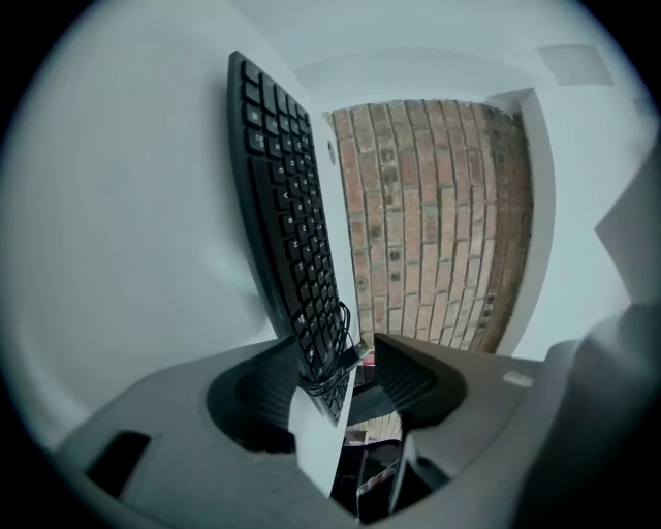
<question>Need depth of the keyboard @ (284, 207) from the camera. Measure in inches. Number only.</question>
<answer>4.6</answer>
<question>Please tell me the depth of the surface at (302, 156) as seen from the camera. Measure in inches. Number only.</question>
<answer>5.8</answer>
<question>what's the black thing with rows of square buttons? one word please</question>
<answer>keyboard</answer>
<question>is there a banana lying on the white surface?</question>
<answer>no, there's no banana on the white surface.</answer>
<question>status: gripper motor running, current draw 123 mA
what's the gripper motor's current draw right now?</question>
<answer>123 mA</answer>
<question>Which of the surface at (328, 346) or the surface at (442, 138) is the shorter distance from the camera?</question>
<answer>surface at (328, 346)</answer>
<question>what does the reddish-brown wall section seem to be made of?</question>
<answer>it looks like it's made of bricks.</answer>
